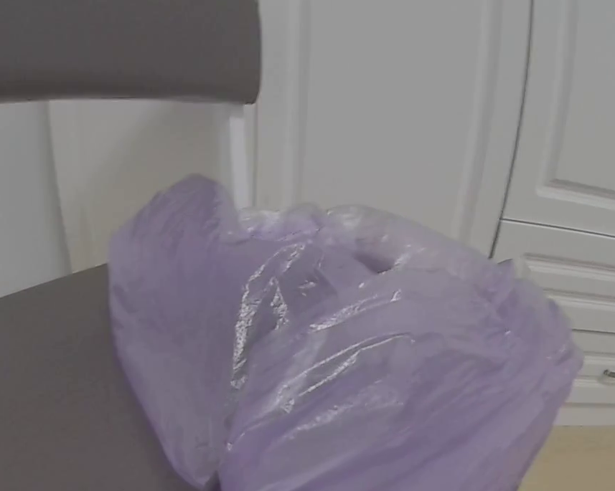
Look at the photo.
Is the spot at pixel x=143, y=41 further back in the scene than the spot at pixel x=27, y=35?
yes
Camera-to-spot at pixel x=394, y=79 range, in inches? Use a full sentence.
The image puts the spot at pixel x=394, y=79 at a depth of 20.6 inches.
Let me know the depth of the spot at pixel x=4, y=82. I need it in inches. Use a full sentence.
From where the picture was taken, the spot at pixel x=4, y=82 is about 9.0 inches away.
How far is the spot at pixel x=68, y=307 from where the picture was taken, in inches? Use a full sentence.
As far as I can tell, the spot at pixel x=68, y=307 is 9.9 inches from the camera.
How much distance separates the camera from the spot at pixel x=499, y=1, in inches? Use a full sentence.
Along the camera's viewing axis, the spot at pixel x=499, y=1 is 18.4 inches out.
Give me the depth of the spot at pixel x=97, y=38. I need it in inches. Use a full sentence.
The image puts the spot at pixel x=97, y=38 at a depth of 11.0 inches.
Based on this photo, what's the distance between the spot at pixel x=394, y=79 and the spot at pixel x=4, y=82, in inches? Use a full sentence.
The actual distance between the spot at pixel x=394, y=79 and the spot at pixel x=4, y=82 is close to 19.0 inches.
